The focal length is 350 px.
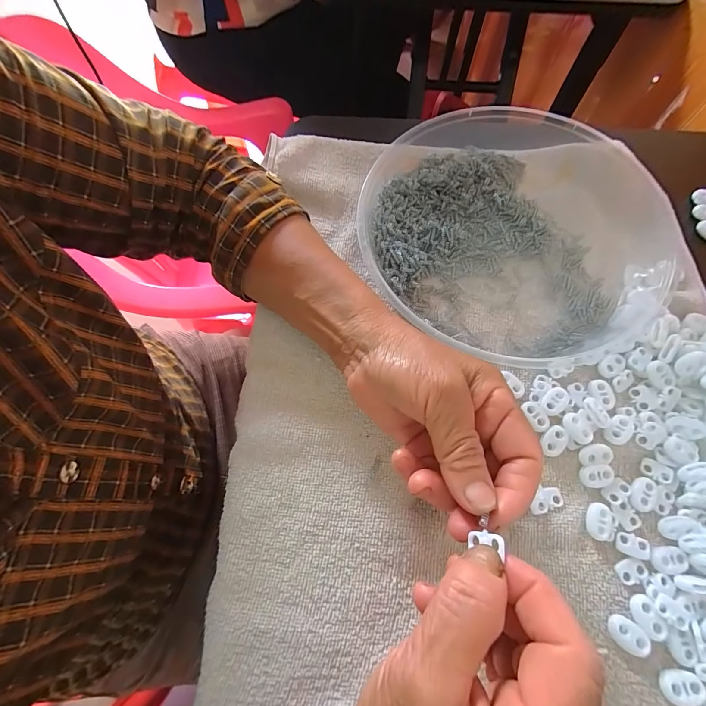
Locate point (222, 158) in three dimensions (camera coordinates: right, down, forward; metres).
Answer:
(-0.094, -0.140, 0.248)

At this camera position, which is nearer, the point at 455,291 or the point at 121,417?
the point at 121,417

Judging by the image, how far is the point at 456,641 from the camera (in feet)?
0.391

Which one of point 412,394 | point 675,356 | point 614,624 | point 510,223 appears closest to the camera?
point 412,394

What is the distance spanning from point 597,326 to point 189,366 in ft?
1.389

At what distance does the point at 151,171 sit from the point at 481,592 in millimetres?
291

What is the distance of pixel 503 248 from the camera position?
0.961ft

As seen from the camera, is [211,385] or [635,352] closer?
[635,352]

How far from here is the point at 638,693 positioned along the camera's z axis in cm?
19.2

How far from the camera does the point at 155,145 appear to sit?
229mm

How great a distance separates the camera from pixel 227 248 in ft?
0.797

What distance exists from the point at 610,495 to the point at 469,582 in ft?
0.525

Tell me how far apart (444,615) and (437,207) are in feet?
0.944

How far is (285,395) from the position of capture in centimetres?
25.2

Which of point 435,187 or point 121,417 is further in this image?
point 435,187

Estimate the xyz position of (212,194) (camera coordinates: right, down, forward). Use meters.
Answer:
(-0.099, -0.112, 0.243)

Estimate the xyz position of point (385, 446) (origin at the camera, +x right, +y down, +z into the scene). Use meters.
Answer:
(0.022, 0.065, 0.240)

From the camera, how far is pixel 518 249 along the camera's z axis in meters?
0.293

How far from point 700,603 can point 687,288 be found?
0.745 feet

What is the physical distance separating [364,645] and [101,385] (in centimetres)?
22.0

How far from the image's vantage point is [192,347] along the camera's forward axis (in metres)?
0.443

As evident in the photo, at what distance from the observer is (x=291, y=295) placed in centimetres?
23.3

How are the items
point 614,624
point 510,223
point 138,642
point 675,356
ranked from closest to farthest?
point 614,624 < point 675,356 < point 510,223 < point 138,642
